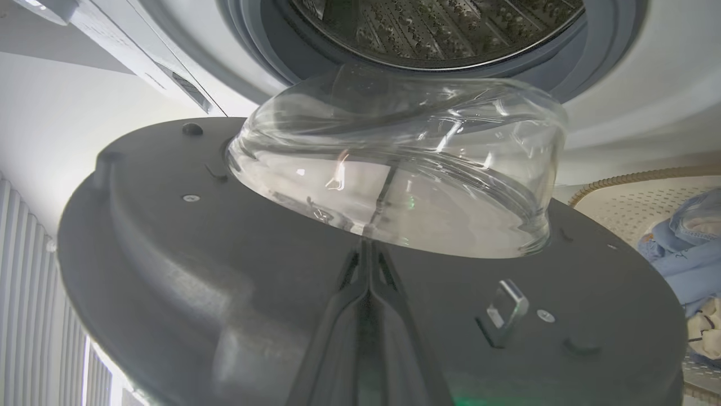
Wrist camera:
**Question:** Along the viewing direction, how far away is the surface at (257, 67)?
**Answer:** 0.255 m

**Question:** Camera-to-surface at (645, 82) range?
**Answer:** 0.196 m

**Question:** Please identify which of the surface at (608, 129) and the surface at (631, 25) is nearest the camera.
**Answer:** the surface at (631, 25)

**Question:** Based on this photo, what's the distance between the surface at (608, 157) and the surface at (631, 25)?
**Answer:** 0.234 m

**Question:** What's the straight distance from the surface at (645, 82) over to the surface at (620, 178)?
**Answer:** 0.223 m

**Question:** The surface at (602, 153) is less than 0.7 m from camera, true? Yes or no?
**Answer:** yes

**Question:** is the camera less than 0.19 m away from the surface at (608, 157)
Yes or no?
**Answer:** no

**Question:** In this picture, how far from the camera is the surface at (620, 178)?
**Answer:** 0.363 m

